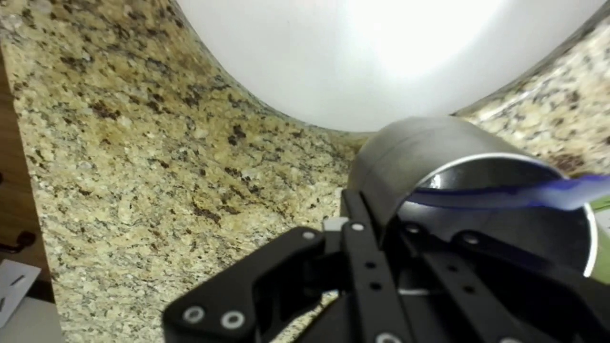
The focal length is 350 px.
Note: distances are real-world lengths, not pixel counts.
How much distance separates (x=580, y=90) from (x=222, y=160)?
0.284 m

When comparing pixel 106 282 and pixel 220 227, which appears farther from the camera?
pixel 106 282

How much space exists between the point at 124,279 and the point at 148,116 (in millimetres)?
230

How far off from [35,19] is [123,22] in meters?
0.071

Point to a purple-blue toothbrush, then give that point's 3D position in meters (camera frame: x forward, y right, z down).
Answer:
[504,196], at (0.130, 0.075, 0.009)

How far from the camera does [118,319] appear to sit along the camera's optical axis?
468 mm

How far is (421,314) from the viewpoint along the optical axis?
3.47 inches

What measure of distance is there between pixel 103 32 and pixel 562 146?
36.7 centimetres

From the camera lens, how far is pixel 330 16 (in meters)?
0.260

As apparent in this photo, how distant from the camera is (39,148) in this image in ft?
1.092

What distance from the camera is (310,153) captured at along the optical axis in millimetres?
304

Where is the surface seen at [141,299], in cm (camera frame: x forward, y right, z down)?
(43.8, -20.4, 15.8)

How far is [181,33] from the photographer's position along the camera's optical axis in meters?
0.262

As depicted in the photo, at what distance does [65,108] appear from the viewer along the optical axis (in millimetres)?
306

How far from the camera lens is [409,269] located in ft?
0.386

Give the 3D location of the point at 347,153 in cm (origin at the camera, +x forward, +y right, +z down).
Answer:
(30.0, 3.7, -1.7)

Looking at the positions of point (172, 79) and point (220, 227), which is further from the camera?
point (220, 227)

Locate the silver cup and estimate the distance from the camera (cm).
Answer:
(405, 147), 14.5 cm

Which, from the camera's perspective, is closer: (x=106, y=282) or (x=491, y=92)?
(x=491, y=92)
